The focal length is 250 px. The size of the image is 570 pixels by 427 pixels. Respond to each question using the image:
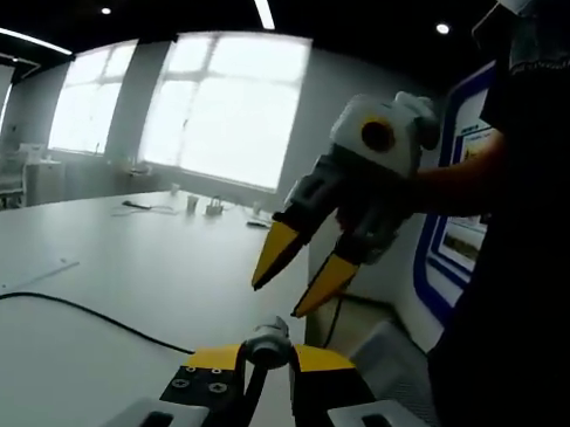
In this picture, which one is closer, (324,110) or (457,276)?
(457,276)

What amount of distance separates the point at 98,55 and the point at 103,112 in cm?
131.2

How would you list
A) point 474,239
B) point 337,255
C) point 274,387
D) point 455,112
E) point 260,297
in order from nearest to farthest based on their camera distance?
point 337,255 < point 274,387 < point 260,297 < point 474,239 < point 455,112

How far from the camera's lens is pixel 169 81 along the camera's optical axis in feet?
8.576

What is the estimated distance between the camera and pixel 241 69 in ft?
8.182

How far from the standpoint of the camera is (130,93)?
102.47 inches

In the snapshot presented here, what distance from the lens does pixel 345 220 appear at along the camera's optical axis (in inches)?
8.55

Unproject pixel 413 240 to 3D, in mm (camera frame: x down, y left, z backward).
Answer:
(258, -1372, -2373)

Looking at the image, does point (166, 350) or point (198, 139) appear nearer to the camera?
point (166, 350)

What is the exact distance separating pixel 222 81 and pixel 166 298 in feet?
8.974

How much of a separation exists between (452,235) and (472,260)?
334 millimetres

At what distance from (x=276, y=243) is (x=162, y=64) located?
135.76 inches

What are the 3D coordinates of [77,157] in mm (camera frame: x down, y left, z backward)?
(-957, 3126, -2747)

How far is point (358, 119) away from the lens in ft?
0.580

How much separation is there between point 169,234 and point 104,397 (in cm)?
76.1

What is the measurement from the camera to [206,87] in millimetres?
2562

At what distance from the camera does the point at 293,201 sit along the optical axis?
0.628ft

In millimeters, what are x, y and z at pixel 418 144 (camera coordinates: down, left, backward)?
(-56, -106, -171)

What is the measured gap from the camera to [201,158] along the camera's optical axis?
8.704 feet

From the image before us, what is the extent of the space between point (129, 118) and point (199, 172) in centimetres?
135.0

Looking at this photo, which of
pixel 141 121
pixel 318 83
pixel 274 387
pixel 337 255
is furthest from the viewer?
pixel 141 121

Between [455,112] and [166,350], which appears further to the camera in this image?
[455,112]

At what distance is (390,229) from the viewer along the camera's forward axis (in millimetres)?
181
